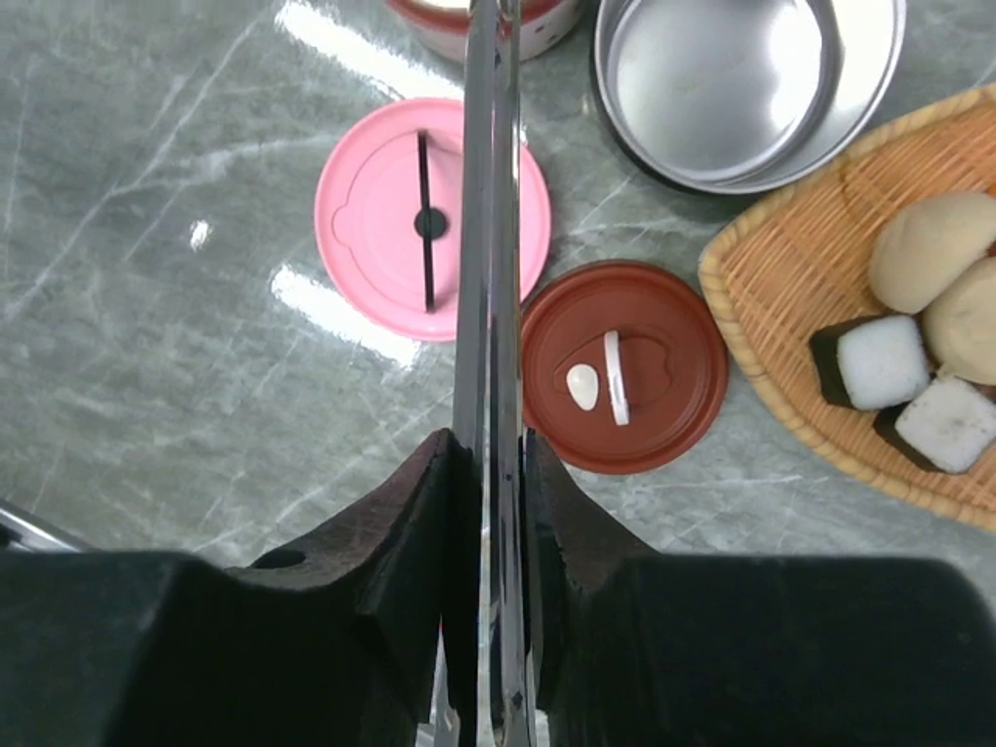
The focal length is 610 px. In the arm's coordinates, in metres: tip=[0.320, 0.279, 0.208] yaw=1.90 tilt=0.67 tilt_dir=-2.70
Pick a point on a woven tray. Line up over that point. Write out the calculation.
Woven tray: pixel (763, 312)
Spot straight below the gripper: (487, 446)
Gap right in the picture: about 0.113 m
Gap up in the picture: about 0.014 m
Picture right, in the arm's axes = (cos(yaw), sin(yaw)) = (cos(1.90), sin(1.90)) = (-0.323, 0.946)
Picture up, in the arm's axes = (-sin(yaw), cos(yaw)) = (-0.946, -0.323)
Move = gap right * picture right + gap up * picture up = 0.113 * (-0.323, 0.946) + 0.014 * (-0.946, -0.323) = (-0.050, 0.102) m
Target = tip + move = (0.320, 0.279) + (-0.050, 0.102) = (0.270, 0.381) m
Length of the move = sqrt((-0.050)^2 + 0.102^2) = 0.114 m
Lined up before moving (within 0.02 m)? 0.114 >= 0.02, so no
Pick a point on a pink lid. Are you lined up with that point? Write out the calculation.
Pink lid: pixel (374, 171)
Spot straight below the gripper: (487, 446)
Gap right in the picture: about -0.082 m
Gap up in the picture: about 0.084 m
Picture right, in the arm's axes = (cos(yaw), sin(yaw)) = (cos(1.90), sin(1.90)) = (-0.323, 0.946)
Picture up, in the arm's axes = (-sin(yaw), cos(yaw)) = (-0.946, -0.323)
Move = gap right * picture right + gap up * picture up = -0.082 * (-0.323, 0.946) + 0.084 * (-0.946, -0.323) = (-0.053, -0.105) m
Target = tip + move = (0.320, 0.279) + (-0.053, -0.105) = (0.267, 0.174) m
Length of the move = sqrt((-0.053)^2 + (-0.105)^2) = 0.118 m
Lined up (within 0.02 m)? 0.118 >= 0.02, so no
